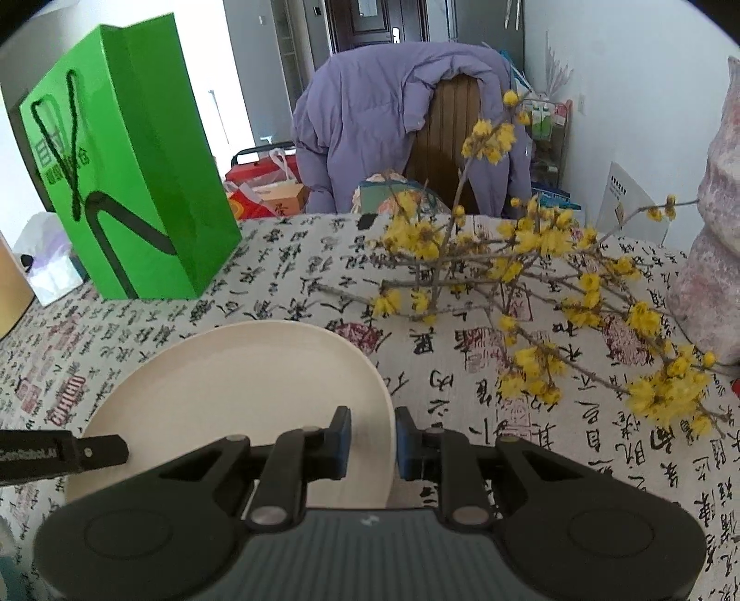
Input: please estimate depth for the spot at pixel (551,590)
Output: The spot at pixel (551,590) sits about 34 mm away.
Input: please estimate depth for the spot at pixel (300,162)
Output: The spot at pixel (300,162) sits about 858 mm away.
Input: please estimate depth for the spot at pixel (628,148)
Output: The spot at pixel (628,148) sits about 788 mm away.
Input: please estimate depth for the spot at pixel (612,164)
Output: The spot at pixel (612,164) sits about 912 mm away.
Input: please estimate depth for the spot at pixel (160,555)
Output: The spot at pixel (160,555) sits about 38 mm away.
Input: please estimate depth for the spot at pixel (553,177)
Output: The spot at pixel (553,177) sits about 1503 mm away.
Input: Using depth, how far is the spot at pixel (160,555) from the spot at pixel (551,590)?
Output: Around 60 mm.
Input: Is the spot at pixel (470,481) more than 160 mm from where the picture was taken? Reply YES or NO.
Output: NO
